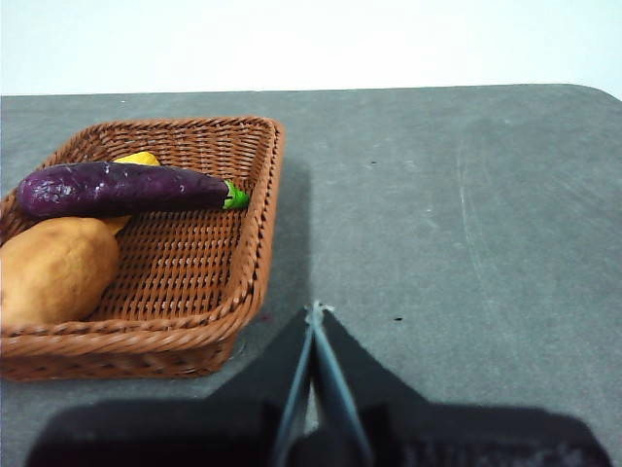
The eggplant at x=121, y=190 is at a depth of 12 in.
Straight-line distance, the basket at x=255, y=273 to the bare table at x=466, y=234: 8 in.
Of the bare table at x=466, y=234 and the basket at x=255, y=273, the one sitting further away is the bare table.
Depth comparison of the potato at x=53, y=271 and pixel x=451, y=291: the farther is pixel x=451, y=291.
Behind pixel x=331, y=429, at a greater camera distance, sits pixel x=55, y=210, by 7 in.
